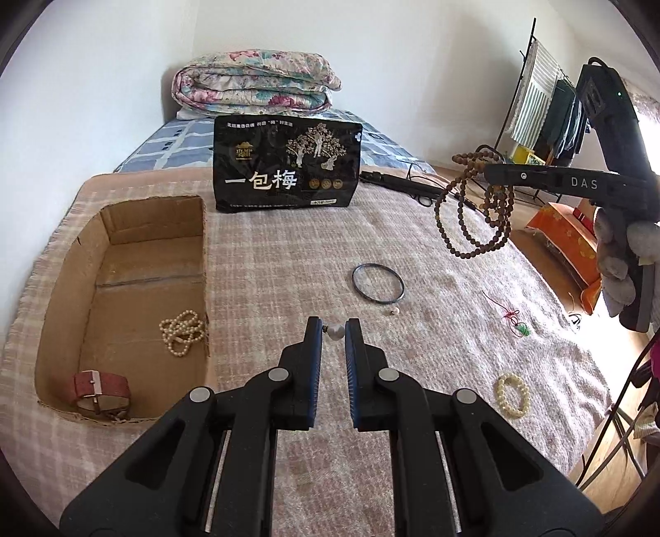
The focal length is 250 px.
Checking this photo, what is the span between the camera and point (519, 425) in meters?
0.186

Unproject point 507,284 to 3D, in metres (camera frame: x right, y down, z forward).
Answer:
(0.312, 0.043, 0.372)

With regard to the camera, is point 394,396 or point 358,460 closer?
point 394,396

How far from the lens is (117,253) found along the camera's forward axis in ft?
0.820

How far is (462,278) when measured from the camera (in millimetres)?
360

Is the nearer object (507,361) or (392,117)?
(507,361)

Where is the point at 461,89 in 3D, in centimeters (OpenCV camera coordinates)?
(103.6, -135.7, 148.6)

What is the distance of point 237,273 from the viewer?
0.285 meters

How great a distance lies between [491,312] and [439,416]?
322 mm

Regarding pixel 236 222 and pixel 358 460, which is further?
pixel 236 222

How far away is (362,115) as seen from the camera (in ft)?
5.024

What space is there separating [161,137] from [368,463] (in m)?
1.008

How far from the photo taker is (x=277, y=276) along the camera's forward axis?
0.296 m

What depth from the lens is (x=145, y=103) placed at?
1.908ft

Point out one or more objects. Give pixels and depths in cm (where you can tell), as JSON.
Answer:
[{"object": "red-cord green pendant", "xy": [521, 326]}, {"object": "clothes rack", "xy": [536, 103]}, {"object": "folded floral quilt", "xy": [256, 87], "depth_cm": 86.3}, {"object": "red-strap watch", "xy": [101, 388]}, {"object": "black snack bag", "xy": [289, 165], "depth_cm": 37.0}, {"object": "pale bead bracelet", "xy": [514, 395]}]

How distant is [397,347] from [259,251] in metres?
0.205

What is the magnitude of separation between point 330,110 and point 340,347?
1503 mm

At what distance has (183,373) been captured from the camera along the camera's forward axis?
0.588 ft
